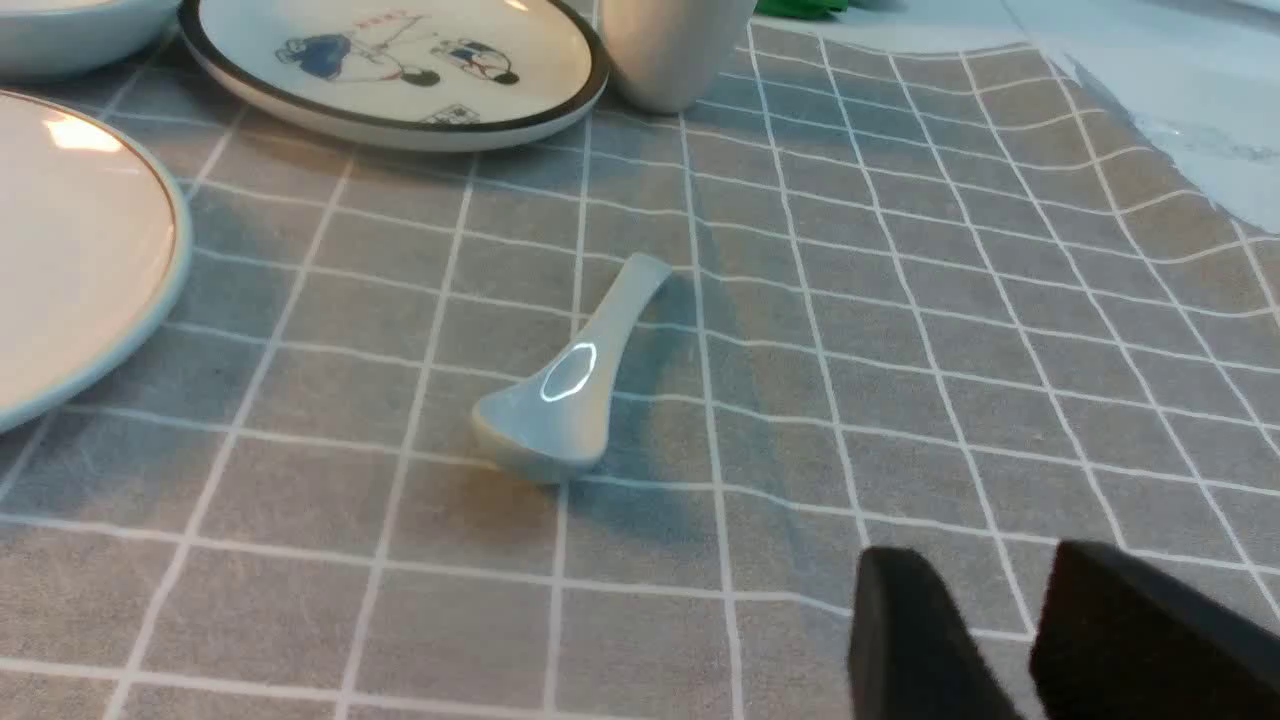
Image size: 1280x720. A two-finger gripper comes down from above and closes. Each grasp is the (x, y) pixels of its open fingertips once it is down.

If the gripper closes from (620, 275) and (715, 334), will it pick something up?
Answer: No

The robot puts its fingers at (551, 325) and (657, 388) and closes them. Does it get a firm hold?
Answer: Yes

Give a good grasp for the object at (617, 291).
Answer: [[540, 343], [648, 396]]

